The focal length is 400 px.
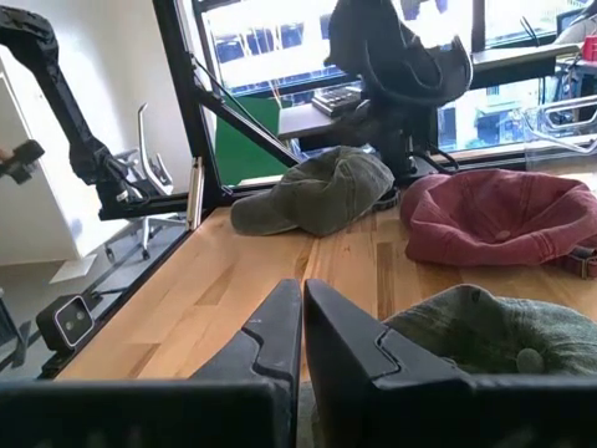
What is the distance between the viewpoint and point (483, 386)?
37 mm

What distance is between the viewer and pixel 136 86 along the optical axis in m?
3.149

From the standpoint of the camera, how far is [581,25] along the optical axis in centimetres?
251.3

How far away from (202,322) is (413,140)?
1.547 ft

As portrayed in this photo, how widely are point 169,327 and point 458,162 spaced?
56.8 centimetres

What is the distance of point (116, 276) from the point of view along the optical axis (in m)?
2.693

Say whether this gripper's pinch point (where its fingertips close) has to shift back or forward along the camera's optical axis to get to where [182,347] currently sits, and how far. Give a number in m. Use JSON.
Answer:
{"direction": "forward", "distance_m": 0.288}

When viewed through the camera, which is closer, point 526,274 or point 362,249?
point 526,274

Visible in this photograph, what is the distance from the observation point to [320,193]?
0.587 m

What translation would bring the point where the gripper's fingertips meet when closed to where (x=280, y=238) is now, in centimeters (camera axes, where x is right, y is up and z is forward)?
(-3.1, -0.2, 50.6)

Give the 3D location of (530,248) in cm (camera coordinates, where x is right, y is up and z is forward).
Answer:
(22.7, -2.4, 41.1)

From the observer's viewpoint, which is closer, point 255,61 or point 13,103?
point 13,103

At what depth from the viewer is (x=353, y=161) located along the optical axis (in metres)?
0.604

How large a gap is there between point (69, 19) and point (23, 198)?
1319 millimetres

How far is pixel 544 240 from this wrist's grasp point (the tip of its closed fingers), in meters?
0.379

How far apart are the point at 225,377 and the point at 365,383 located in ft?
0.069

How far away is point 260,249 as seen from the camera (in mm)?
589

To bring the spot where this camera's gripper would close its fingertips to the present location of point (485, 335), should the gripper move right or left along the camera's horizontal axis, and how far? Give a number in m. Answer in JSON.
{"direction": "right", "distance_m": 0.115}

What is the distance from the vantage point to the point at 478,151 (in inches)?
29.93

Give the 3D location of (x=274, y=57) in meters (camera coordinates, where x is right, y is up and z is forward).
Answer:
(-0.183, 1.227, 2.991)

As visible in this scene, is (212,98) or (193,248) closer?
(193,248)

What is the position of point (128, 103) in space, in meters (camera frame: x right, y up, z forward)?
(-1.361, 0.961, 3.151)

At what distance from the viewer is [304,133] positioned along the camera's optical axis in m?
1.158

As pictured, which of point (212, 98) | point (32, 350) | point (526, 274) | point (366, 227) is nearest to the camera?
point (526, 274)

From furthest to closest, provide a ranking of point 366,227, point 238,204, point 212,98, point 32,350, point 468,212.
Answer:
point 32,350 > point 212,98 > point 238,204 > point 366,227 > point 468,212

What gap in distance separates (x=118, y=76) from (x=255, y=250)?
3.058 m

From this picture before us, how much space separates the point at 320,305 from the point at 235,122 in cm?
72.5
